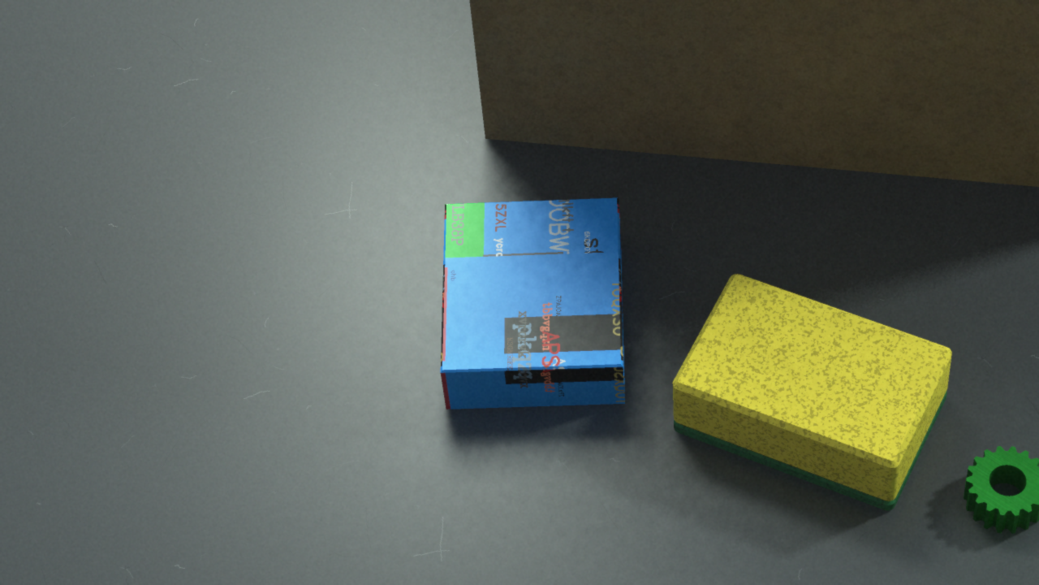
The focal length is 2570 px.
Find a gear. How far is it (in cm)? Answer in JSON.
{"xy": [996, 503], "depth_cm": 97.4}
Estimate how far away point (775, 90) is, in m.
1.057
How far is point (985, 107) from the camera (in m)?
1.044
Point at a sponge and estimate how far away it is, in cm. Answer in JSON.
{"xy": [811, 391], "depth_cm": 98.5}
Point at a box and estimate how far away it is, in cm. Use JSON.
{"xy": [532, 304], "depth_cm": 102.5}
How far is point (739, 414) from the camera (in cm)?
98.5
